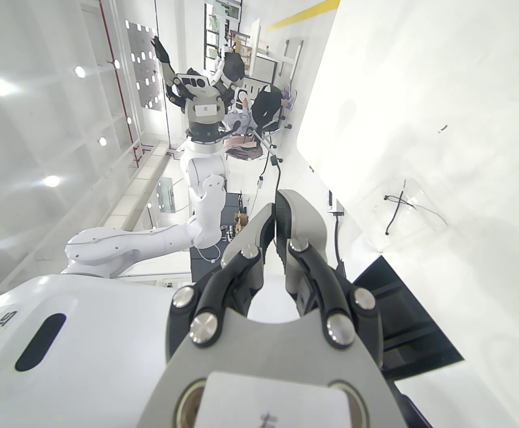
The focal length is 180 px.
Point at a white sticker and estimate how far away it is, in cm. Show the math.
Position in the image: (233, 400)
Endpoints: (202, 400), (347, 400)
Apparent size = 347 - 202 = 145 px
True size ~ 3.5 cm
Depth = focal length * true size / apparent size = 180 * 3.5 / 145 = 4.3 cm
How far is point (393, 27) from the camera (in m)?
0.332
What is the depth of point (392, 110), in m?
0.325
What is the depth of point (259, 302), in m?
0.402
